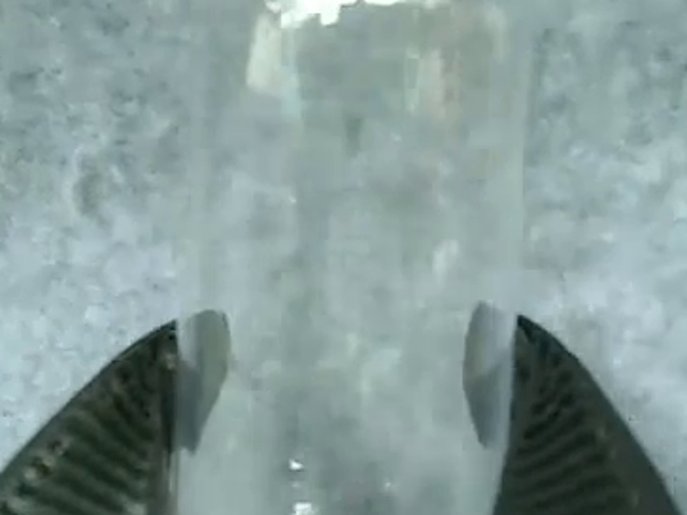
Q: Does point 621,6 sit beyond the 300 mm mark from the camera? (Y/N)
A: N
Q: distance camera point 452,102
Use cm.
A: 13.0 cm.
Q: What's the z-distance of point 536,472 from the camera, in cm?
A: Roughly 11.3 cm from the viewpoint.
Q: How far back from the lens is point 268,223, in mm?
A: 141 mm, roughly.
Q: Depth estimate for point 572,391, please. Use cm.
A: 12.3 cm from the camera.
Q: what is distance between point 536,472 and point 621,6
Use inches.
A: ~2.5 in
